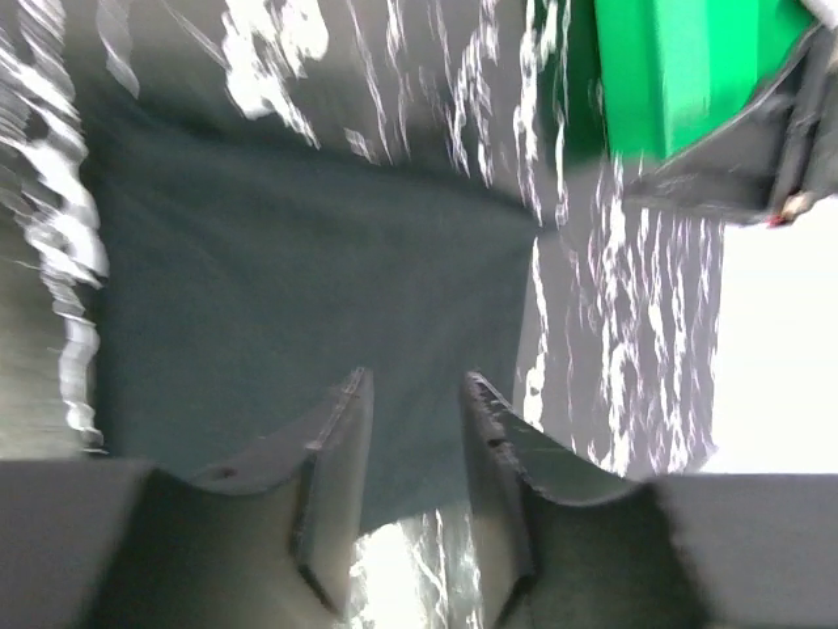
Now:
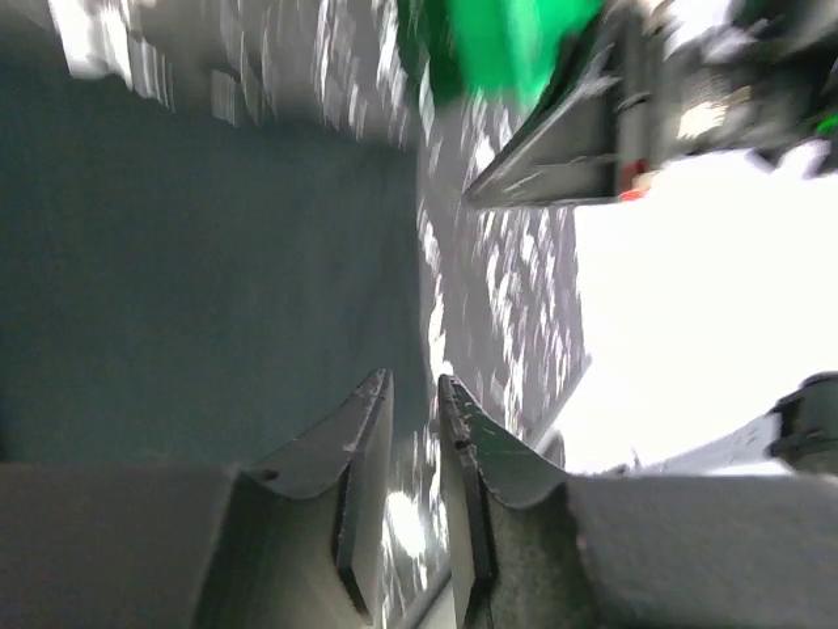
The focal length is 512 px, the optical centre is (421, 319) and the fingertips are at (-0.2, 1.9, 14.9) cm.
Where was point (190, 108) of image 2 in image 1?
[331, 147]
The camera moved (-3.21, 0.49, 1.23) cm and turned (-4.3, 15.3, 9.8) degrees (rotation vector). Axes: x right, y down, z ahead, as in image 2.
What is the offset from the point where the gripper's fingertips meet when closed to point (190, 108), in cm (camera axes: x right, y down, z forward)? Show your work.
Match in image 1: (331, 147)
Lens distortion: small
Without the rotation = (331, 147) rotated by (4.3, -15.3, -9.8) degrees = (138, 116)
Shift in x = 138 - 190 = -52 px
Pixels from centre = 138 - 421 = -283 px
Depth = (focal length · move right - pixels from centre · move ahead) / shift = (512 · (-3.21) - (-283) · 1.23) / (-52) = (-1643.52 - (-348.09)) / (-52) = -1295.43 / (-52) = 24.9 cm
Right of the camera ≈ -11.3 cm
Down from the camera ≈ -10.4 cm
Offset = (right, down, depth) - fingertips = (-11.3, -10.4, 24.9) - (-0.2, 1.9, 14.9) = (-11.1, -12.3, 10.0) cm
If I closed now, would that point be between the fingertips? no
